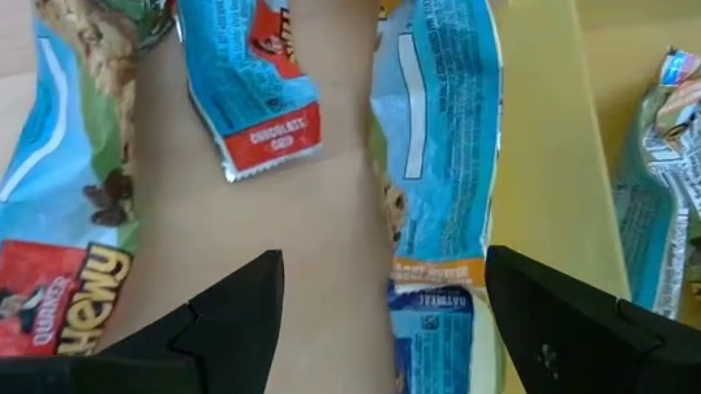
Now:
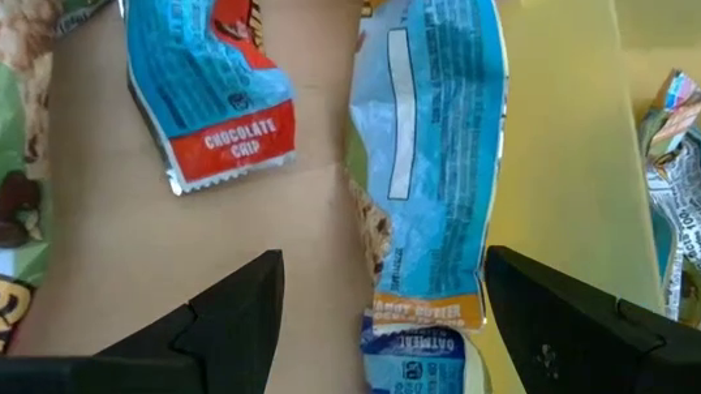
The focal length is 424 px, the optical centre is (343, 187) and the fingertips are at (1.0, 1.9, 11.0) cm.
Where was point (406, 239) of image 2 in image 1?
[419, 212]
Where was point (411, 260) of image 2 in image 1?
[423, 229]
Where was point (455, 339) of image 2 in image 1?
[466, 297]
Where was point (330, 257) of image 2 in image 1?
[358, 229]
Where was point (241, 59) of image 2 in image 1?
[275, 71]
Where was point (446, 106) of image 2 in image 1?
[451, 96]
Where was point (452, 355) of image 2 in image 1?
[464, 310]
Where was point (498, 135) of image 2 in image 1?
[496, 119]
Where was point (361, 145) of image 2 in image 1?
[381, 133]
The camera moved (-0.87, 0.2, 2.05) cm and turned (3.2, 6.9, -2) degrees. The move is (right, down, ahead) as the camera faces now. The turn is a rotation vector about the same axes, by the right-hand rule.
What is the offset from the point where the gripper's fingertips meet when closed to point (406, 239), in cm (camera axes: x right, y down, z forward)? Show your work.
Same point in image 1: (419, 212)
Lens distortion: small
With the camera's turn undone = (419, 212) rotated by (-3.2, -6.9, 2) degrees = (366, 237)
Parallax in x = 366 - 406 = -40 px
Pixels from centre = 366 - 343 = 23 px
Depth = (focal length * move right - pixels from centre * move ahead) / parallax = (424 * (-0.87) - 23 * 2.05) / (-40) = (-368.88 - 47.15) / (-40) = -416.03 / (-40) = 10.4 cm
Right of the camera = (x - centre x) * depth / focal length = (406 - 343) * 10.4 / 424 = 1.5 cm
Down from the camera = (y - centre y) * depth / focal length = (239 - 187) * 10.4 / 424 = 1.3 cm
From the fingertips = (right, down, depth) - fingertips = (1.5, 1.3, 10.4) - (1.0, 1.9, 11.0) = (0.5, -0.6, -0.6) cm
Between the fingers? yes
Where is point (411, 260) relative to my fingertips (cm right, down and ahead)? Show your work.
Same point in image 1: (423, 229)
Lens distortion: small
With the camera's turn undone = (423, 229) rotated by (-3.2, -6.9, 2) degrees = (370, 254)
Parallax in x = 370 - 411 = -41 px
Pixels from centre = 370 - 343 = 27 px
Depth = (focal length * move right - pixels from centre * move ahead) / parallax = (424 * (-0.87) - 27 * 2.05) / (-41) = (-368.88 - 55.35) / (-41) = -424.23 / (-41) = 10.3 cm
Right of the camera = (x - centre x) * depth / focal length = (411 - 343) * 10.3 / 424 = 1.7 cm
Down from the camera = (y - centre y) * depth / focal length = (260 - 187) * 10.3 / 424 = 1.8 cm
From the fingertips = (right, down, depth) - fingertips = (1.7, 1.8, 10.3) - (1.0, 1.9, 11.0) = (0.7, -0.1, -0.7) cm
Between the fingers? yes
